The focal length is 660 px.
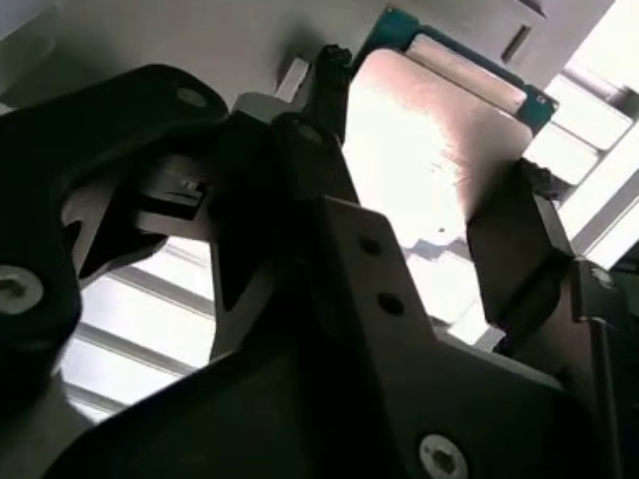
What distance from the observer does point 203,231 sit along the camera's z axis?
11.6 cm

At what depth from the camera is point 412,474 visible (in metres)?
0.062

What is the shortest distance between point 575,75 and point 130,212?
16.2cm

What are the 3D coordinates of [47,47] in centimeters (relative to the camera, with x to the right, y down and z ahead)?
(-8.5, -6.1, 21.0)

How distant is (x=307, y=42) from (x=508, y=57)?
6.2 cm

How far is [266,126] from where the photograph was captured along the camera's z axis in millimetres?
112

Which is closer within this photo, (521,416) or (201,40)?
(521,416)

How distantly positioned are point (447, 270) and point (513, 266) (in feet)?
0.415

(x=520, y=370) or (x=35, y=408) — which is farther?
(x=520, y=370)

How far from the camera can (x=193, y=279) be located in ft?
0.896

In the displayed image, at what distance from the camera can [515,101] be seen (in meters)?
0.137

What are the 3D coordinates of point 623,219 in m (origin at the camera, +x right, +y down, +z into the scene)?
(0.114, -0.007, 0.239)

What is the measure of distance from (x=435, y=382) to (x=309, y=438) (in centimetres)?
1.5

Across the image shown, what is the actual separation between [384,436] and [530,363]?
54mm

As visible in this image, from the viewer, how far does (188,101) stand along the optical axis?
0.107 meters

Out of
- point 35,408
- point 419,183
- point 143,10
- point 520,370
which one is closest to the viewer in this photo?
point 35,408

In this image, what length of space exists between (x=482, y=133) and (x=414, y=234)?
0.096 ft

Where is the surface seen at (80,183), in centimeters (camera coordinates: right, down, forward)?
(-3.0, -0.7, 8.6)

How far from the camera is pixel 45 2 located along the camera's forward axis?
0.619 feet

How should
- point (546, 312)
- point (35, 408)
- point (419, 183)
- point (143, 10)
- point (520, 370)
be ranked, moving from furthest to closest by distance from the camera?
1. point (143, 10)
2. point (419, 183)
3. point (546, 312)
4. point (520, 370)
5. point (35, 408)

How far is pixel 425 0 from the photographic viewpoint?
0.586 feet

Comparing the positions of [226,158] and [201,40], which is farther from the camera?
[201,40]

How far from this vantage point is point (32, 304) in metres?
0.068
